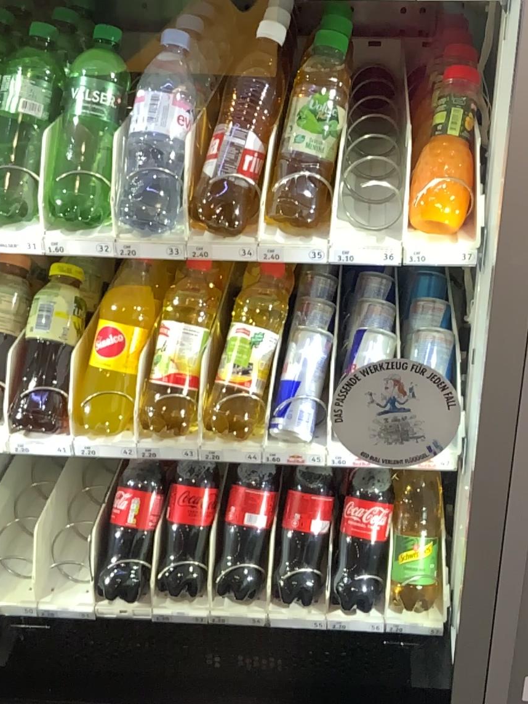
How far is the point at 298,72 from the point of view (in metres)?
1.12

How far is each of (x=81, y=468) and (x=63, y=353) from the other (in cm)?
23

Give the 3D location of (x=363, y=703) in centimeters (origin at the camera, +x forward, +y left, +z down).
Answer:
(133, -13, 47)

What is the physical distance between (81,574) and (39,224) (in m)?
0.54

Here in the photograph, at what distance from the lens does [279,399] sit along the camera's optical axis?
1.19 m

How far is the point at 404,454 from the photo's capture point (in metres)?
1.00

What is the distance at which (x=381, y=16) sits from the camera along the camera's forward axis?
4.79 ft

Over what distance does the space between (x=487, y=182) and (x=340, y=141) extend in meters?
0.17

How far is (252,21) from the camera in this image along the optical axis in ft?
3.61

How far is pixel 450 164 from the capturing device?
1.08 m

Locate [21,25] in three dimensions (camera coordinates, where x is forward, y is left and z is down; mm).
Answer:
(1238, 301, -406)

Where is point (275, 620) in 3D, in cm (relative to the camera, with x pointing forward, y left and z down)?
(134, -2, 36)

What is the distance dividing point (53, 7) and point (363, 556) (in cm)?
84

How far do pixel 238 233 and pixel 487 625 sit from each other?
0.51 m

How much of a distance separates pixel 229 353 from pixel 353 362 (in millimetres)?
200

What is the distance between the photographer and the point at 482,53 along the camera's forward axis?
1206mm

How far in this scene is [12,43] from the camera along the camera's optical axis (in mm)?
1190

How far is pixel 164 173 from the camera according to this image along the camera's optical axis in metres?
1.08
